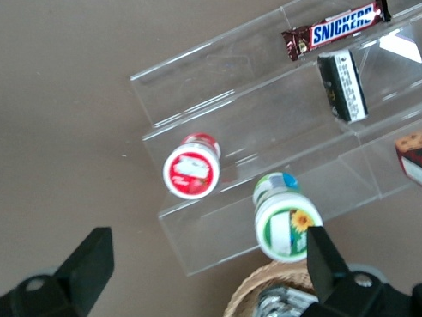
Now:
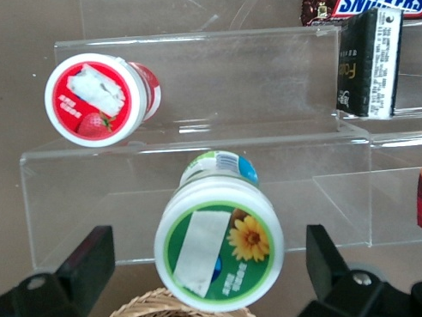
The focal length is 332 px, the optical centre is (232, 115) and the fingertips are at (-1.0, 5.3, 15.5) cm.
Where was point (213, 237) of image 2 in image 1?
[284, 226]
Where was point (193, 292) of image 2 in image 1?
[284, 254]
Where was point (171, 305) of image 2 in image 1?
[271, 275]
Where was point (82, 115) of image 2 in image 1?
[189, 183]
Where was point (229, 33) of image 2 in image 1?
[247, 91]
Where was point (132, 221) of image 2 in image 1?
[234, 229]
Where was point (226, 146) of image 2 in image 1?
[272, 169]
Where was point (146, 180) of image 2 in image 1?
[232, 204]
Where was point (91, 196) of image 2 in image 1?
[205, 224]
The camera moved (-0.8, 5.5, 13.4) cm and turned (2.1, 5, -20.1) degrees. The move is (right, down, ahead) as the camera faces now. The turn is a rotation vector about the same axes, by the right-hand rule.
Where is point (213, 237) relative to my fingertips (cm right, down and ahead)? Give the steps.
Match in image 1: (284, 226)
Lens distortion: small
With the camera's turn undone = (284, 226) rotated by (-2.1, -5, 20.1) degrees = (212, 245)
Shift in y = 245 - 237 = 8 px, too small to triangulate
Estimated depth ≈ 13.4 cm
Right of the camera = (x - centre x) × depth / focal length = (213 - 232) × 13.4 / 332 = -0.8 cm
Down from the camera = (y - centre y) × depth / focal length = (237 - 115) × 13.4 / 332 = 4.9 cm
Offset = (right, down, depth) - fingertips = (-0.8, 4.9, 13.4) - (-1.0, 5.3, 15.5) = (0.2, -0.4, -2.1) cm
Between the fingers? yes
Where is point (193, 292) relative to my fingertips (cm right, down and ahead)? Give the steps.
Match in image 1: (284, 254)
Lens distortion: small
With the camera's turn undone = (284, 254) rotated by (-2.1, -5, 20.1) degrees = (202, 272)
Shift in y = 272 - 292 = -20 px
Pixels from centre = 272 - 115 = 157 px
Depth = (focal length × move down - pixels from centre × move ahead) / shift = (332 × 5.5 - 157 × 13.4) / (-20) = (1826 - 2103.8) / (-20) = -277.8 / (-20) = 13.9 cm
Right of the camera = (x - centre x) × depth / focal length = (193 - 232) × 13.9 / 332 = -1.6 cm
Down from the camera = (y - centre y) × depth / focal length = (292 - 115) × 13.9 / 332 = 7.4 cm
Offset = (right, down, depth) - fingertips = (-1.6, 7.4, 13.9) - (-1.0, 5.3, 15.5) = (-0.6, 2.1, -1.6) cm
Between the fingers? maybe
